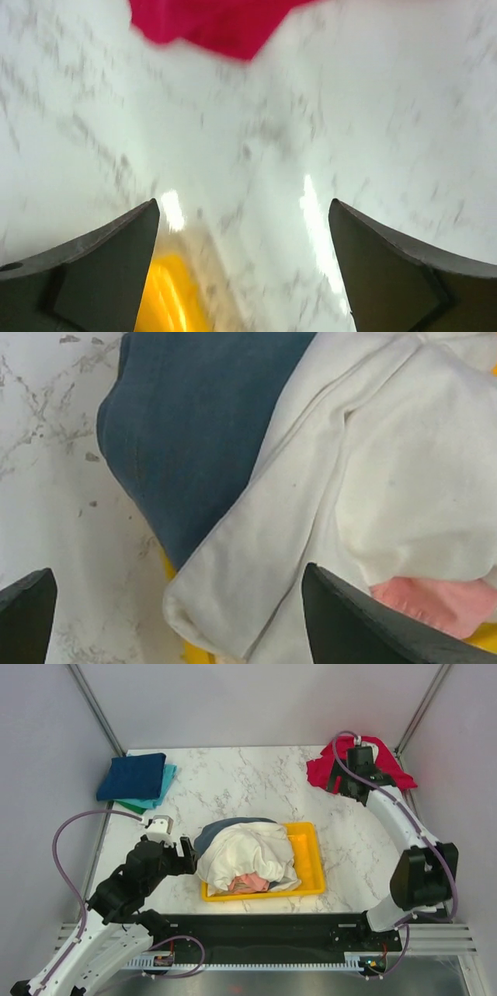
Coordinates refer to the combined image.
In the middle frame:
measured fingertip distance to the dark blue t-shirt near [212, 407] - 12 centimeters
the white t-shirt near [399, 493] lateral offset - 11 centimeters right
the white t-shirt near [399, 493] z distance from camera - 25 centimeters
